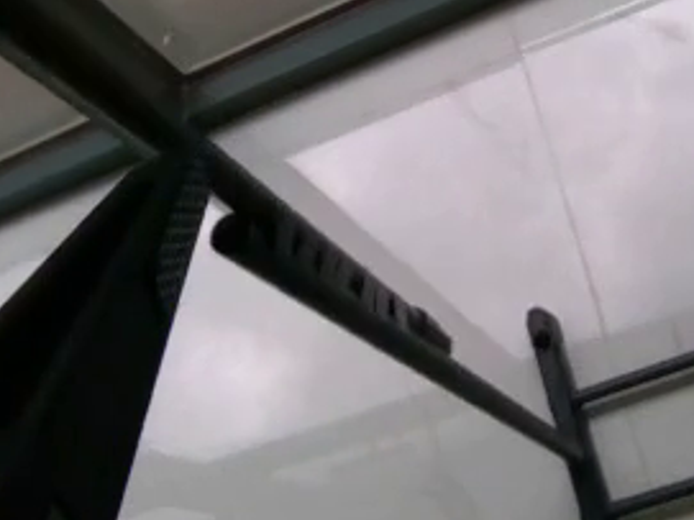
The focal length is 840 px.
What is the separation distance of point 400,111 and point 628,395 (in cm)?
59.3

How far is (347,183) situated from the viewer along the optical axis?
53.70 inches

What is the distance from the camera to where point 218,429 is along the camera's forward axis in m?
1.29

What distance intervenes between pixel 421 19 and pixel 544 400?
67.4cm

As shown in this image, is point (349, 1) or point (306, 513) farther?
point (349, 1)

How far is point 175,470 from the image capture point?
4.247ft

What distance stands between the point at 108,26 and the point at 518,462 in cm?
92.4

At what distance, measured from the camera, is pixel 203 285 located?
140.6 cm

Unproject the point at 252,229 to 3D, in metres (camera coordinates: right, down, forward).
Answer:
(-0.047, -0.016, 0.440)

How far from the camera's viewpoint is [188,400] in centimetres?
133.4

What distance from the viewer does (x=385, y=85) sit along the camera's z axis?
4.606 ft

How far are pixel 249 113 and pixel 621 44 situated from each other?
66.7cm

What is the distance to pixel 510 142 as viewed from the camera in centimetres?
125.1

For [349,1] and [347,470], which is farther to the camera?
[349,1]

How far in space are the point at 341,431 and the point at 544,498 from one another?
30.1 centimetres

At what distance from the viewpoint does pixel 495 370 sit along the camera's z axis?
3.710 ft

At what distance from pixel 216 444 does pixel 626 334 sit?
2.010 feet

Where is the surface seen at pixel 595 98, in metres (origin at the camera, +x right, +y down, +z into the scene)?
(0.373, -0.242, 1.211)

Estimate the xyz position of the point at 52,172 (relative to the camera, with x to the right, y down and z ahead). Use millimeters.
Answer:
(-532, -162, 1600)

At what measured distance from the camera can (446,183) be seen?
4.195ft

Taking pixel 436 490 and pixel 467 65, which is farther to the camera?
pixel 467 65
